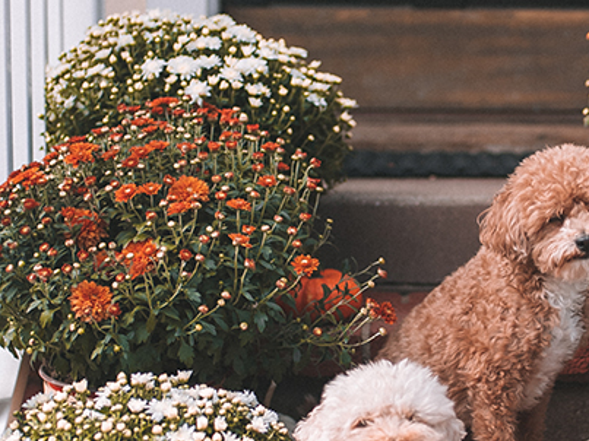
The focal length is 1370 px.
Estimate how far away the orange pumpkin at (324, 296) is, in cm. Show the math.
Endpoints: (294, 297), (363, 297)
Actual size ≈ 13.2 cm
Size in pixels = 363 − 294 = 69 px
Depth = focal length × actual size ÷ size in pixels = 1370 × 13.2 ÷ 69 = 262.1 cm
